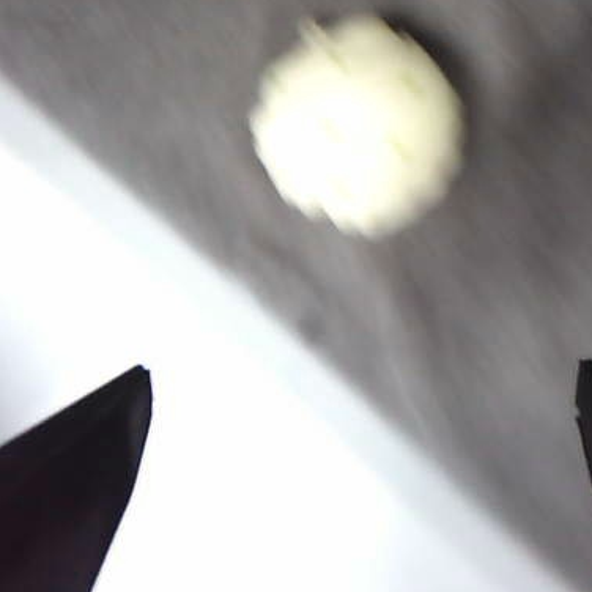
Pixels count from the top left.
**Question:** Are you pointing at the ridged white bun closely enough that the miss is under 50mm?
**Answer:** Yes

